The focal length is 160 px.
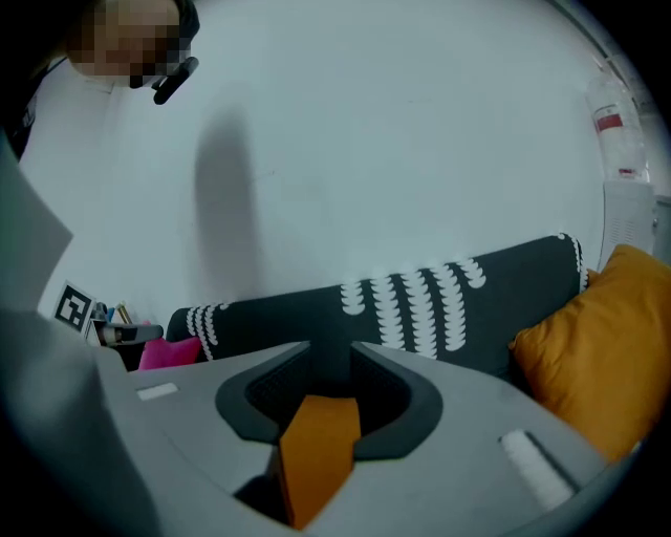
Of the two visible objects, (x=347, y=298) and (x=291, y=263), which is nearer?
(x=347, y=298)

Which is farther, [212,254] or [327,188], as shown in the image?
[212,254]

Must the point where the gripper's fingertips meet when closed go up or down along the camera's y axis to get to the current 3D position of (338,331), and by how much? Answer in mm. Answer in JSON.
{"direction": "down", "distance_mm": 91}

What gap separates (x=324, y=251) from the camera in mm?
356

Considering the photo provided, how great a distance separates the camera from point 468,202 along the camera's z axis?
0.275m

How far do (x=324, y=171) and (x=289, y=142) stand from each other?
0.353 feet

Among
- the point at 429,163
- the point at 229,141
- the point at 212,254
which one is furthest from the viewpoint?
the point at 212,254

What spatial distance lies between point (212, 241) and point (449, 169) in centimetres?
63.1

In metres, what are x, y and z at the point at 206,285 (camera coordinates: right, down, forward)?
(-0.443, 0.071, 0.447)

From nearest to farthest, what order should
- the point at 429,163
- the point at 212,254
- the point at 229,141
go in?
the point at 429,163, the point at 229,141, the point at 212,254

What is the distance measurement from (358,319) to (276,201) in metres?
0.316

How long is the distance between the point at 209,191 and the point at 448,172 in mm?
595

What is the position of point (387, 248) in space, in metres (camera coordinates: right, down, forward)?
(0.110, -0.037, 0.333)

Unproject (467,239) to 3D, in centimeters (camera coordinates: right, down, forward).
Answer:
(29.7, -5.8, 29.8)

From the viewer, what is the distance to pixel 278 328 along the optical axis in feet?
1.171

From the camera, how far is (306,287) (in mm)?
388

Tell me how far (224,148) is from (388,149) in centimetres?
40.2

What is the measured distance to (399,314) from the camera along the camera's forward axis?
296 mm

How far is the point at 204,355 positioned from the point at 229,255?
15.13 inches

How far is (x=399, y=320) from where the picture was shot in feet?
0.969

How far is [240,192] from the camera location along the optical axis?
33.9cm

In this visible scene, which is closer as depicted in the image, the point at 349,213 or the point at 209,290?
the point at 349,213

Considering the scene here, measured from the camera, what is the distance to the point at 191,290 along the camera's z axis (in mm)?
468

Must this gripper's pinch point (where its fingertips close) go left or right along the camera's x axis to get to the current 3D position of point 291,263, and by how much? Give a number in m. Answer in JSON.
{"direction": "left", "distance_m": 0.101}

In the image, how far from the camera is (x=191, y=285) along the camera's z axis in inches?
18.20

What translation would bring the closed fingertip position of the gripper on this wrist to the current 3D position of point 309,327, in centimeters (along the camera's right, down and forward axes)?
(-5.3, 8.8, 23.3)

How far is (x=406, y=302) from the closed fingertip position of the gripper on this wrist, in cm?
23.8
